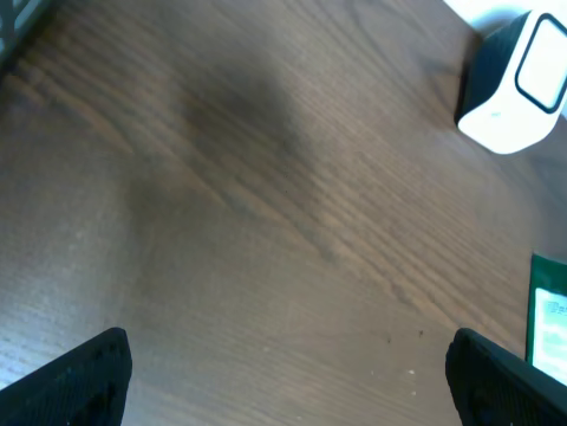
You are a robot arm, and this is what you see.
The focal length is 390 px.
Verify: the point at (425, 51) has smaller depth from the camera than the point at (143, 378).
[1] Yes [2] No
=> [2]
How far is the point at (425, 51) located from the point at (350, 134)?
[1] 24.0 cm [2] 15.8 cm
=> [2]
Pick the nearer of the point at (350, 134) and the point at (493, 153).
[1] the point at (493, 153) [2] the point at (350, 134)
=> [2]
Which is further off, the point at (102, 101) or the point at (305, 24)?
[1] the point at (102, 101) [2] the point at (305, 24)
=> [2]
